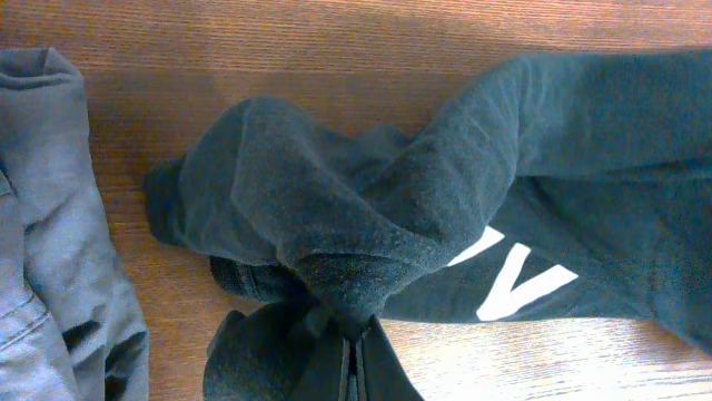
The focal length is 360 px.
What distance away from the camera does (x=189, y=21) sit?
23.6 cm

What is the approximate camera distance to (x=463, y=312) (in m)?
0.26

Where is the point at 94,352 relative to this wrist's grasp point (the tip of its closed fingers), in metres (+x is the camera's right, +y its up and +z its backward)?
(-0.120, -0.036, -0.069)

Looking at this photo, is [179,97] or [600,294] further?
[600,294]

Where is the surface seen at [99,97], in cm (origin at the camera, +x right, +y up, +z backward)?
(-16.3, 6.6, -22.6)

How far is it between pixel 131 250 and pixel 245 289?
0.251ft

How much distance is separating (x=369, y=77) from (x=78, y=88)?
0.554ft

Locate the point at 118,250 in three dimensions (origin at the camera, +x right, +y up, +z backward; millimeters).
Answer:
(-151, -31, -227)

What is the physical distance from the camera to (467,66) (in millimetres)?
268

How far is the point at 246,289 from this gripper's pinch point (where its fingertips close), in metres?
0.15

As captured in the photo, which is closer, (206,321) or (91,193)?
(91,193)

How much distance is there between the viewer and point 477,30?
27.0 cm

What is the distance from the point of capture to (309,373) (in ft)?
0.20

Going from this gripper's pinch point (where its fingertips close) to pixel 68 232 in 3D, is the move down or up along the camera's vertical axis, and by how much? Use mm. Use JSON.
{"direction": "up", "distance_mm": 20}

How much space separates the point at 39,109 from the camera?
15.3 centimetres

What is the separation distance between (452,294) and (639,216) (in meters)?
0.15

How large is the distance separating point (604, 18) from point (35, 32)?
406 mm

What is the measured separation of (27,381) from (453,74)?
28.6 cm

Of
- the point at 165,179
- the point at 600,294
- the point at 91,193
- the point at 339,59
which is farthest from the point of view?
the point at 600,294

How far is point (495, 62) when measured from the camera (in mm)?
272

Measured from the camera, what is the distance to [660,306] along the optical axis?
0.912 ft

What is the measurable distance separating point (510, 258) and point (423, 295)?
73mm

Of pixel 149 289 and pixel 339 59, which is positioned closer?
pixel 149 289

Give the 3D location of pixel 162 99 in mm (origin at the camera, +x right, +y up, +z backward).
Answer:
(-126, 66, -232)

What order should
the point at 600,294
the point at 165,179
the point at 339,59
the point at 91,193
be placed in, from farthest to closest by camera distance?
the point at 600,294 → the point at 339,59 → the point at 165,179 → the point at 91,193

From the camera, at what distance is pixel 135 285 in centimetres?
22.8

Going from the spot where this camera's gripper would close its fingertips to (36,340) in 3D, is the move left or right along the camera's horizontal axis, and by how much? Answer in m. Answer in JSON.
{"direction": "left", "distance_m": 0.125}
